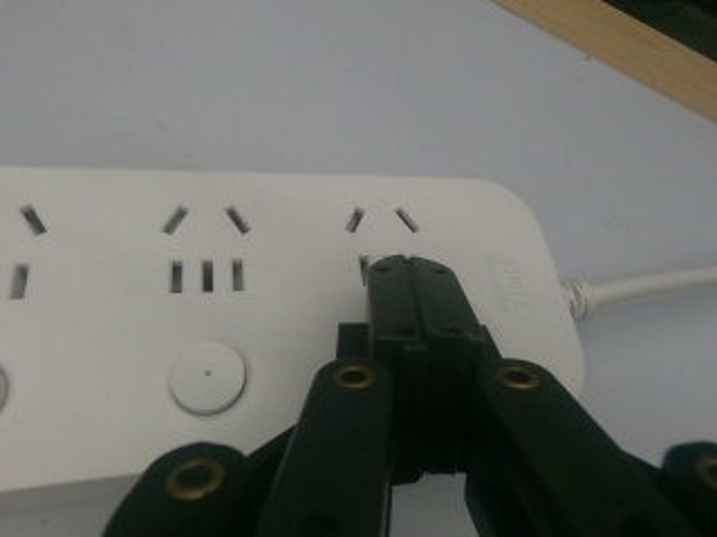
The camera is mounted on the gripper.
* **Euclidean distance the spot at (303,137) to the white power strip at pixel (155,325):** 9.8 cm
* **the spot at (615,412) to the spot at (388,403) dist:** 11.9 cm
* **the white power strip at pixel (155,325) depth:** 10.1 cm
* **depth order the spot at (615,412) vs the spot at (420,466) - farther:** the spot at (615,412)
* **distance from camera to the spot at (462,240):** 13.2 cm
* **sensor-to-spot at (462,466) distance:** 8.0 cm
